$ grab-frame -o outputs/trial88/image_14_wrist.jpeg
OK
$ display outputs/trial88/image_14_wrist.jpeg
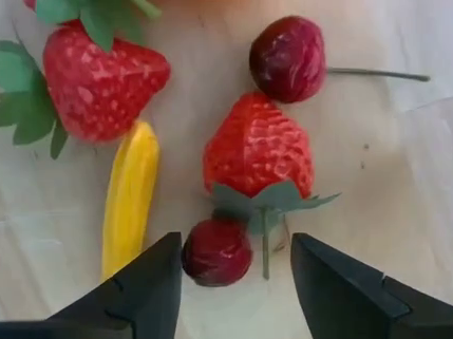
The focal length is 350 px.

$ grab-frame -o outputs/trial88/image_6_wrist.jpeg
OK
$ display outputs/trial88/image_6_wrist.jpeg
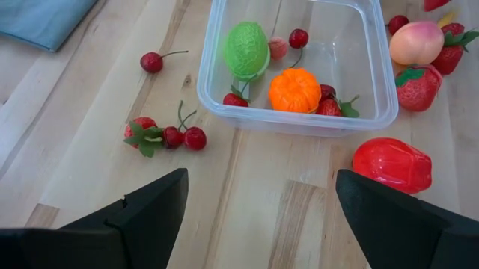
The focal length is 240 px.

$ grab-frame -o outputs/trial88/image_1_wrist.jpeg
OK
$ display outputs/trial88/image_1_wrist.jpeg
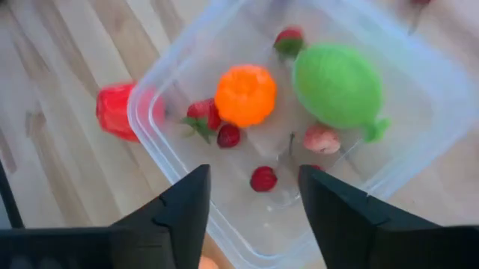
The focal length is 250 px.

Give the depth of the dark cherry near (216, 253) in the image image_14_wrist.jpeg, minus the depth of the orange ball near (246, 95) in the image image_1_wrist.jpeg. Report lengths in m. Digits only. -0.091
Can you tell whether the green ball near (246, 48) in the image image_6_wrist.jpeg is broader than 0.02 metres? Yes
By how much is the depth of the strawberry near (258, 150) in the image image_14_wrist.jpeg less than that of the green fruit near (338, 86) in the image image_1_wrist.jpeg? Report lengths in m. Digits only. 0.072
